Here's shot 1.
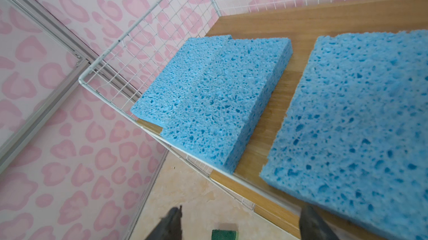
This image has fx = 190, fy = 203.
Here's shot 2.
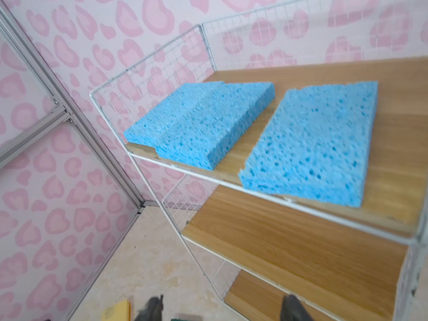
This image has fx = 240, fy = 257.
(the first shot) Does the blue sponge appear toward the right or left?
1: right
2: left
1: right
